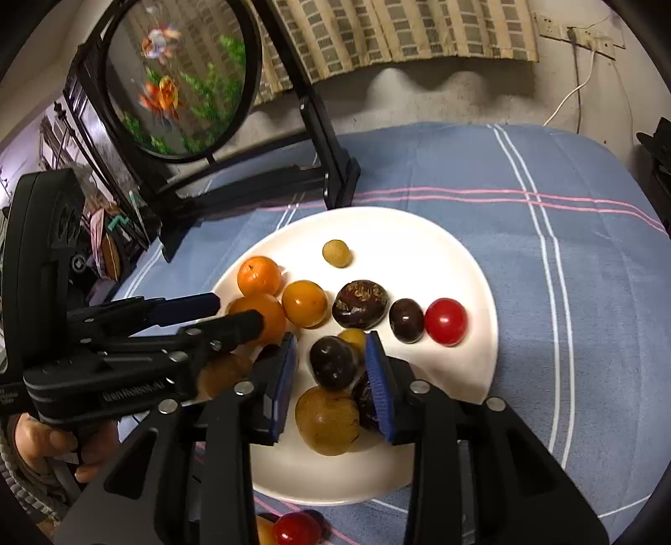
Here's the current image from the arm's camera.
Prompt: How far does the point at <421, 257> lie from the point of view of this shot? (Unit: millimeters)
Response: 205 mm

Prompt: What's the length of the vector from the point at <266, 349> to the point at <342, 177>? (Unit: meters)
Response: 0.214 m

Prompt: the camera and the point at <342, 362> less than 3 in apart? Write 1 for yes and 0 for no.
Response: 0

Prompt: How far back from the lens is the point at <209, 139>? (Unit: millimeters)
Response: 284 mm

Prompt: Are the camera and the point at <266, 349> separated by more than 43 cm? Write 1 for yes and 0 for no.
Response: 0

